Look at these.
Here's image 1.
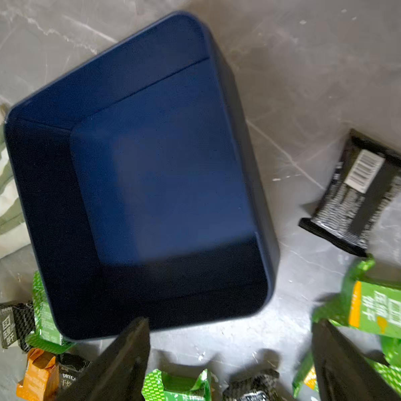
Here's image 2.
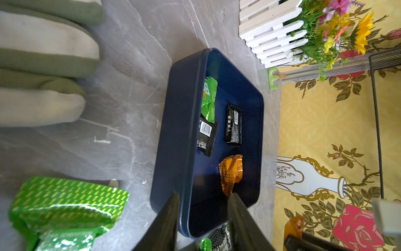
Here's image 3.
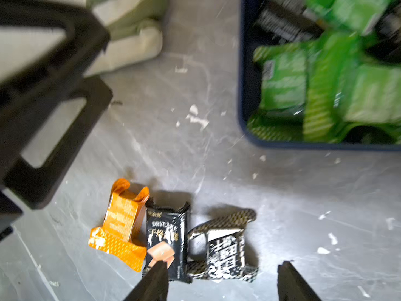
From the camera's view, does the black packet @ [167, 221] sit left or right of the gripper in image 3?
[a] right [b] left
b
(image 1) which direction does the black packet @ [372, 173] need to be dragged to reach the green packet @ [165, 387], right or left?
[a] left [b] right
a
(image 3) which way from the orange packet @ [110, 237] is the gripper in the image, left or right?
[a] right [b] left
a
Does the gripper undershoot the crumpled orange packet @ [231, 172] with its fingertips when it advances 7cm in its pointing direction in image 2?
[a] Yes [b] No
a
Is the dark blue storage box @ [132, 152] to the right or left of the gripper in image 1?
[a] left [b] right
a
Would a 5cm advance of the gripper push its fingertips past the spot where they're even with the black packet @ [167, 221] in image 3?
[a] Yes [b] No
b
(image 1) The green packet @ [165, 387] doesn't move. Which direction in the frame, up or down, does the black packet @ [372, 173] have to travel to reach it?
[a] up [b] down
b
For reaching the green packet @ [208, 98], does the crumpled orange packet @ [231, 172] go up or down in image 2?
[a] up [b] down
a
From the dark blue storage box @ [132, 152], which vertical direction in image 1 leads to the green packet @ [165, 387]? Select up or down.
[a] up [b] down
b
